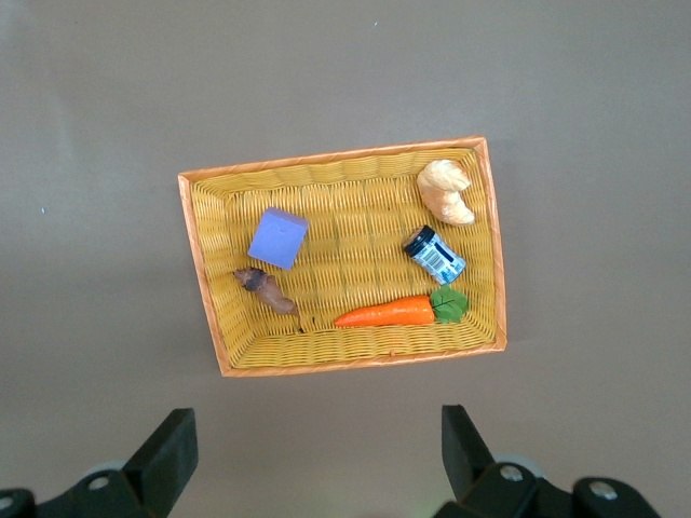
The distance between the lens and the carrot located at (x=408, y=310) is 58 centimeters.
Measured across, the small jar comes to 4 centimeters.
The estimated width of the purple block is 6 centimeters.
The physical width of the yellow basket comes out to 28 centimeters.
